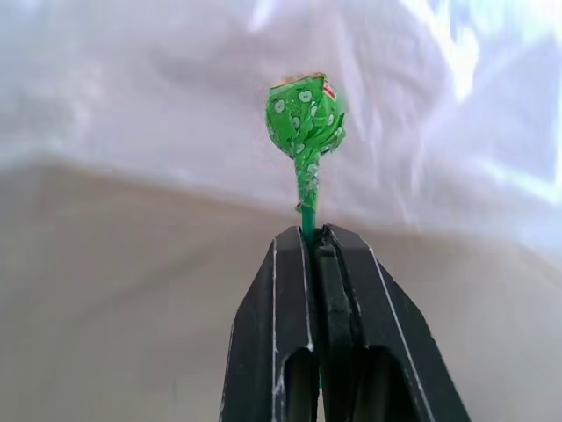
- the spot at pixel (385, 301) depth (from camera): 6.3 cm.
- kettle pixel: No kettle in this image.
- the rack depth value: Rack not visible.
